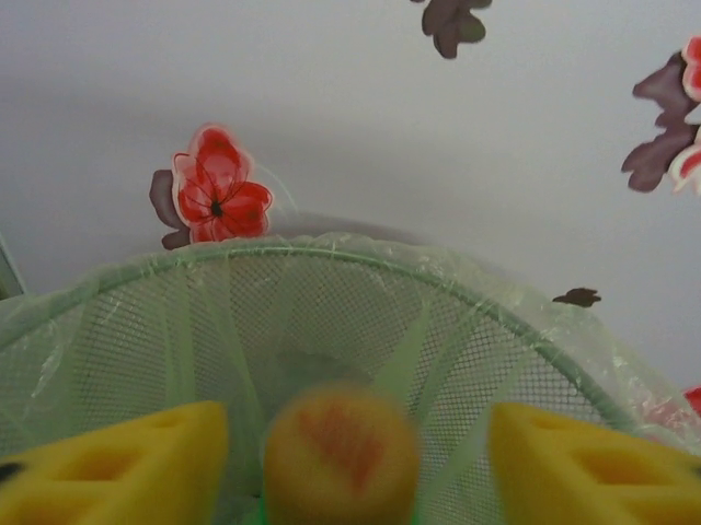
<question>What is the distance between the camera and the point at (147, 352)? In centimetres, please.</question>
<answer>About 20.3 centimetres.</answer>
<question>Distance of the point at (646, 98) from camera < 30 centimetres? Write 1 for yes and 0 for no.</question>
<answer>1</answer>
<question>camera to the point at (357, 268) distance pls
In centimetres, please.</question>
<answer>About 22.2 centimetres.</answer>
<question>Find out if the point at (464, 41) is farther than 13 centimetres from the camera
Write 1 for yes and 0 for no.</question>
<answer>1</answer>
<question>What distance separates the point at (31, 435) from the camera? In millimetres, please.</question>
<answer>About 163 millimetres.</answer>
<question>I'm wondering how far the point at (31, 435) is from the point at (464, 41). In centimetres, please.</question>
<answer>About 25.6 centimetres.</answer>
